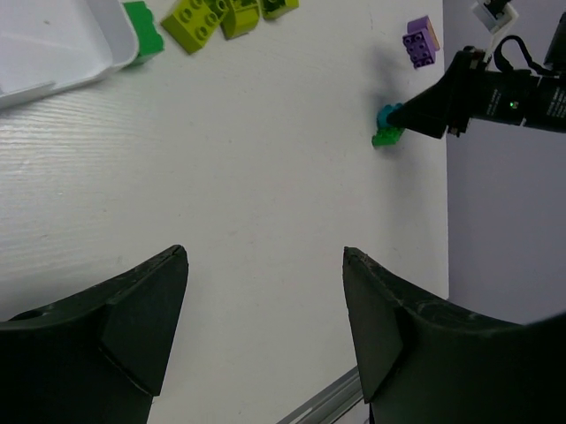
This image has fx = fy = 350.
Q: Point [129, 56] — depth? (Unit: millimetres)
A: roughly 216 millimetres
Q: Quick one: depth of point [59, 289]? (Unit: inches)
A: roughly 8.7 inches
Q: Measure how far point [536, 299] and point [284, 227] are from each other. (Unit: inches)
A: roughly 23.4 inches
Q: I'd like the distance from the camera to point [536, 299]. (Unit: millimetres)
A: roughly 661 millimetres
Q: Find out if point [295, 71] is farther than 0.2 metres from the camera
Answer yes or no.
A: yes
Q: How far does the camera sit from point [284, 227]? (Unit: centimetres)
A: roughly 36.5 centimetres
